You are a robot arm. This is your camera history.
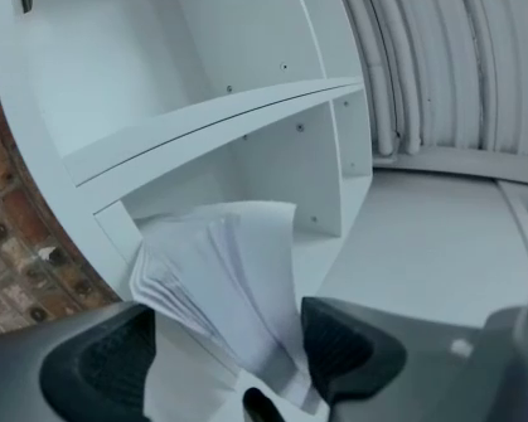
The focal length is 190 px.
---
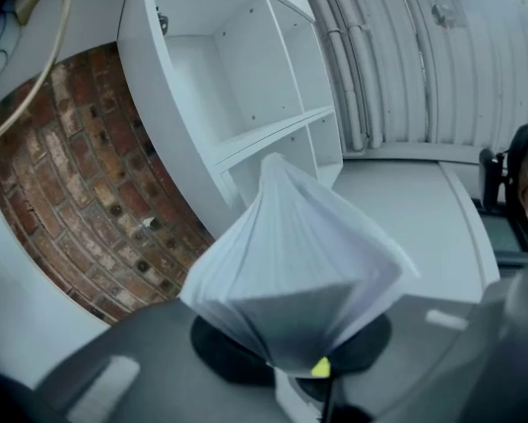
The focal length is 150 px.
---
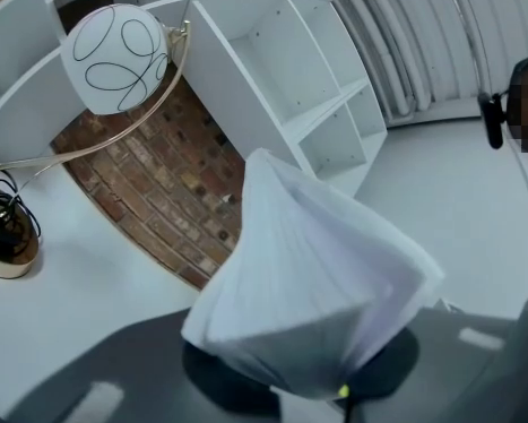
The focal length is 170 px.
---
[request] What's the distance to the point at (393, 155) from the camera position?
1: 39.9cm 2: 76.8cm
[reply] 2
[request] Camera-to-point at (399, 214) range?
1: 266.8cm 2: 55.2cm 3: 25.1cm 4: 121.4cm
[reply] 2
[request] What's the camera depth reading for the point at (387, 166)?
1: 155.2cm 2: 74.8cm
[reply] 2
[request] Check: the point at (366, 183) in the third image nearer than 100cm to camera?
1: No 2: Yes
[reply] 2
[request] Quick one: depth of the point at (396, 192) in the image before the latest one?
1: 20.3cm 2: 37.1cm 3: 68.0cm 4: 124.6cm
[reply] 3
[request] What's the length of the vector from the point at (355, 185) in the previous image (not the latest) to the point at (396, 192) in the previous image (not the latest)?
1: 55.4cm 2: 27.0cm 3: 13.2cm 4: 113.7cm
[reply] 2
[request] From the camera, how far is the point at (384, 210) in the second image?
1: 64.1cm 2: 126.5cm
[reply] 1
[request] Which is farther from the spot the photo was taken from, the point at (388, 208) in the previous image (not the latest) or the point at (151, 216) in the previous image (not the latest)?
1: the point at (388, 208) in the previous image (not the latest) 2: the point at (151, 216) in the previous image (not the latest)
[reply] 1
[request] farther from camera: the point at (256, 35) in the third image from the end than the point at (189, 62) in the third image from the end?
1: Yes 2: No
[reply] 2
